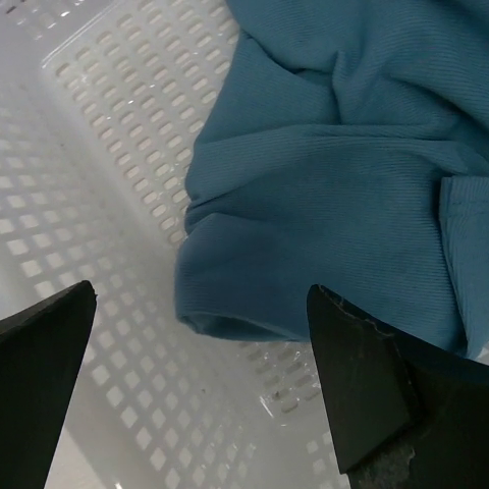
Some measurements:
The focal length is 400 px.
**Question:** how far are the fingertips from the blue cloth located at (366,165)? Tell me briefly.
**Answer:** My estimate: 106 mm.

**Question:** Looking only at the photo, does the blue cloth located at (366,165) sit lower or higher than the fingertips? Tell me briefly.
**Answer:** The blue cloth located at (366,165) is higher in the photo.

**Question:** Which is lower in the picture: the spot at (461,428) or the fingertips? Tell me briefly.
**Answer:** In the picture, the spot at (461,428) appears lower than the fingertips.

